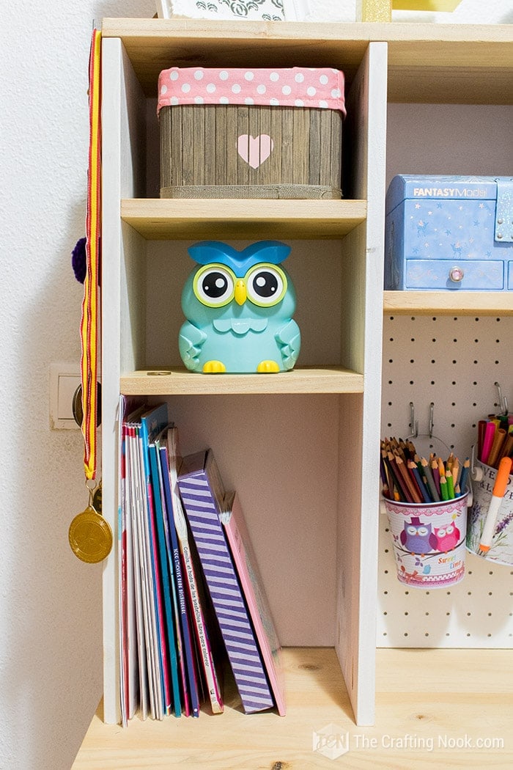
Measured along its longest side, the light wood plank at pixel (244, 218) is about 229 millimeters.
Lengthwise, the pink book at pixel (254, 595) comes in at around 233 millimeters.
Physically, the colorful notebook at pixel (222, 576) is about 259 millimeters in length.
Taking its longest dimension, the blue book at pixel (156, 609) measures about 301 millimeters.
